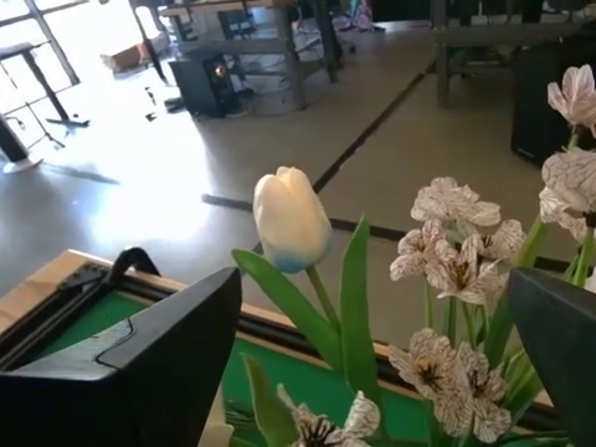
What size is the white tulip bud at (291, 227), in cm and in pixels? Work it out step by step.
Actual size ≈ 4.4 cm
Endpoints: (266, 175), (310, 264)
Apparent size = sqrt((310 - 266)^2 + (264 - 175)^2) = 99 px
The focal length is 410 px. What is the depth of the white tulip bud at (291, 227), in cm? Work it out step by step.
Distance = focal length * actual size / apparent size = 410 * 4.4 / 99 = 18.2 cm
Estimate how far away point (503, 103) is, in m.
2.753
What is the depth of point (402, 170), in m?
2.318
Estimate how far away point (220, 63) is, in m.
3.307
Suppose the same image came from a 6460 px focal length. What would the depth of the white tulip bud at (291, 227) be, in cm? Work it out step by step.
Distance = focal length * actual size / apparent size = 6460 * 4.4 / 99 = 287.1 cm
